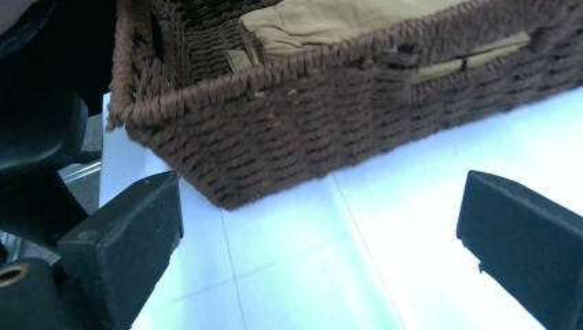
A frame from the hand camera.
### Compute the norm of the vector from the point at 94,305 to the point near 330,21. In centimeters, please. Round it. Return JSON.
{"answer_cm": 30}

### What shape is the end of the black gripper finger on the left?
It is blocky, with flat faces and angled edges.

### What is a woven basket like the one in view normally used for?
Holding or storing things

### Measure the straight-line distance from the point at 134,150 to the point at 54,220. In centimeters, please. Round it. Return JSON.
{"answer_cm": 13}

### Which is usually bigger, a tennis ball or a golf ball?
A tennis ball

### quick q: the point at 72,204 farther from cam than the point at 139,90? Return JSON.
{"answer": true}

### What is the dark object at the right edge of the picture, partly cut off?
A gripper finger

